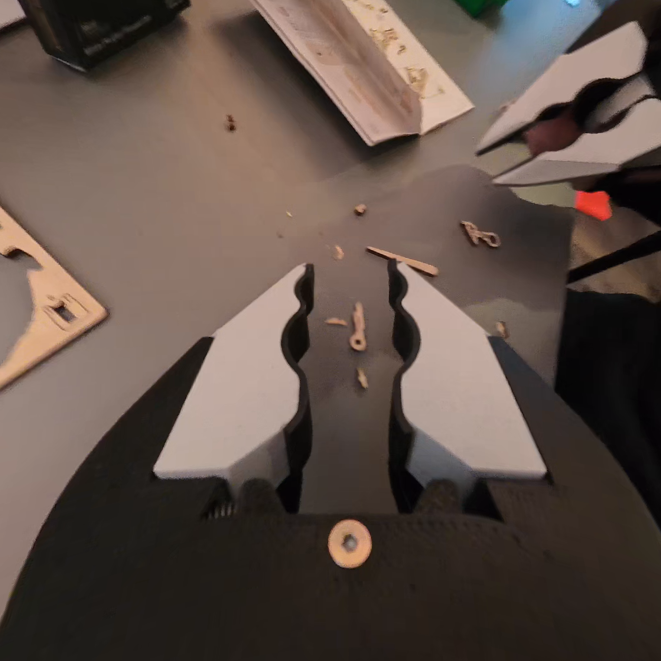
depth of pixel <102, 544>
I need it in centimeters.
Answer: I'd estimate 5.8 cm.
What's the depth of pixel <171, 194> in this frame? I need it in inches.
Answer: I'd say 7.4 in.
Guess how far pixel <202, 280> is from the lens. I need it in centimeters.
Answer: Maybe 18.3 cm.
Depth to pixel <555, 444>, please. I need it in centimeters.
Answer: Close to 6.6 cm.
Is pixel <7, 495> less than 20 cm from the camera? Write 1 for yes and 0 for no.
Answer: 1
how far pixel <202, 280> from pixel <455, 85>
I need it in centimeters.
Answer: About 30.8 cm.
